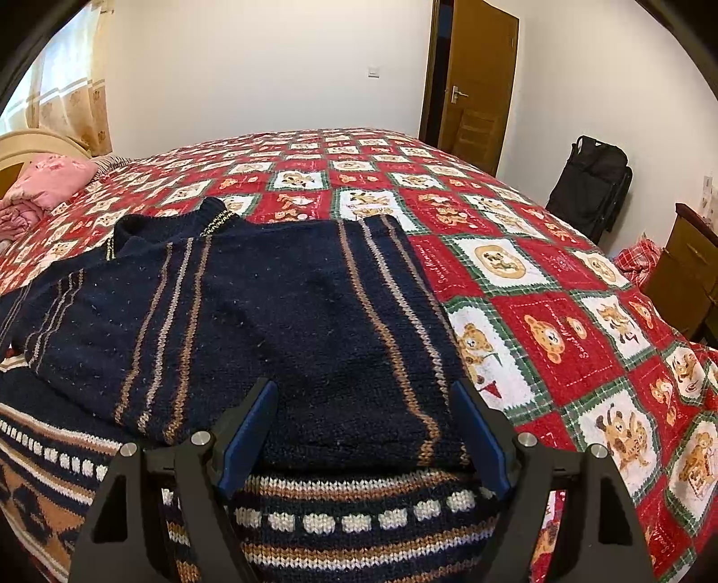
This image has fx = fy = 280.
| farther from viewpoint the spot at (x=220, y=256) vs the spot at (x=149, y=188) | the spot at (x=149, y=188) |
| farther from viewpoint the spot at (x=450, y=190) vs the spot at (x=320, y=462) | the spot at (x=450, y=190) |
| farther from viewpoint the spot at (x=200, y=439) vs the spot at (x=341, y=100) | the spot at (x=341, y=100) |
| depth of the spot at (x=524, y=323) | 17.0 cm |
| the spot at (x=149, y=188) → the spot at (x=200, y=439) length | 64.3 cm |
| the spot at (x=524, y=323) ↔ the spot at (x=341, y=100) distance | 217.4 cm |
